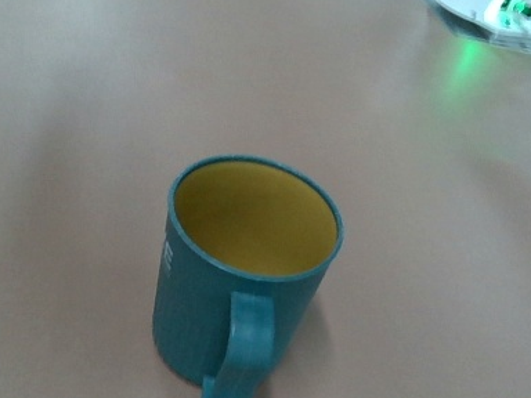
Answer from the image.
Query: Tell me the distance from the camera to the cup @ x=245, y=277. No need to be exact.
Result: 21 cm or so.
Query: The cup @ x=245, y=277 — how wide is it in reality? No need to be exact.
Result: Close to 7 cm.
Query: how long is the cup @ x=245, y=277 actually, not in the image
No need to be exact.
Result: That's around 11 cm.
